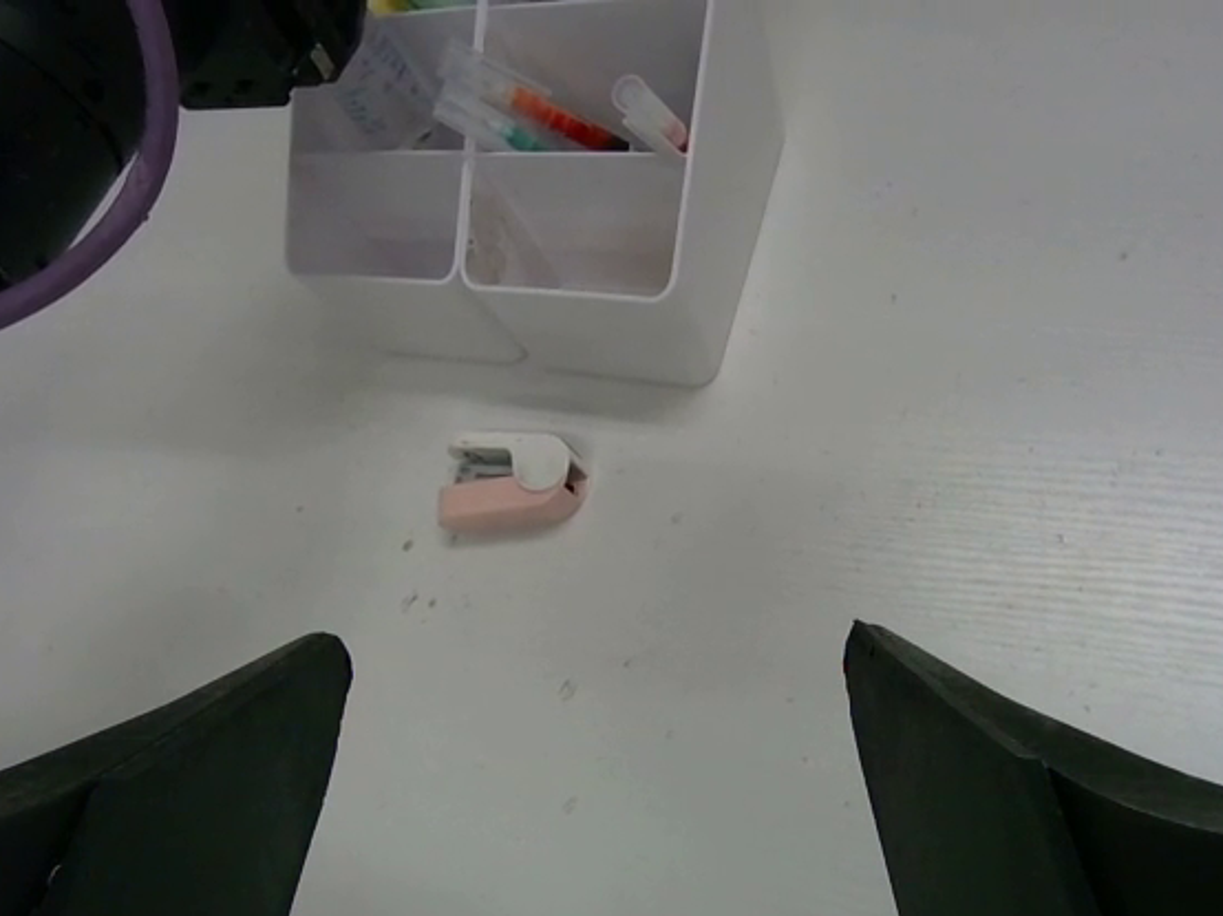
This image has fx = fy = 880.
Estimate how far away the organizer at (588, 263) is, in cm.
39.3
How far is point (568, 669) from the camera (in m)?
0.358
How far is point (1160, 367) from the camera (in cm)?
32.1
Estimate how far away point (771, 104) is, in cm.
37.9
